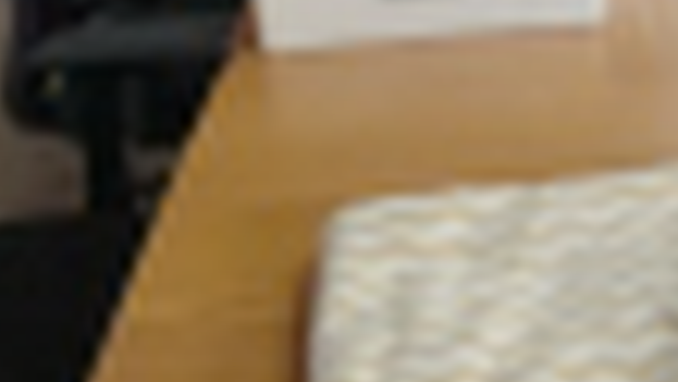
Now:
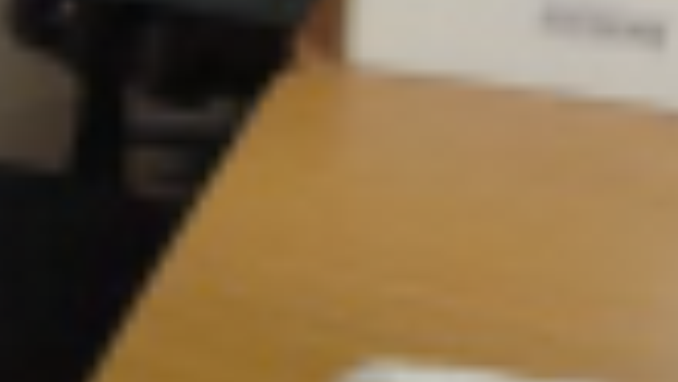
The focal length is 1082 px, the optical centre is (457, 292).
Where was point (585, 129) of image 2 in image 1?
[425, 56]
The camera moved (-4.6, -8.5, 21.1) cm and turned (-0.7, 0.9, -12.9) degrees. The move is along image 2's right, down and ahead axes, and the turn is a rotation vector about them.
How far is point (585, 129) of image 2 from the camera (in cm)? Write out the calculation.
Same point in image 1: (425, 56)
Lens distortion: small
Corrected for the turn = (425, 56) rotated by (0.7, -0.9, 12.9) degrees = (463, 39)
Parallax in x = 463 - 585 = -122 px
Pixels from centre = 463 - 457 = 6 px
Depth = (focal length × move right - pixels from centre × move ahead) / parallax = (1082 × (-4.6) - 6 × 21.1) / (-122) = (-4977.2 - 126.6) / (-122) = -5103.8 / (-122) = 41.8 cm
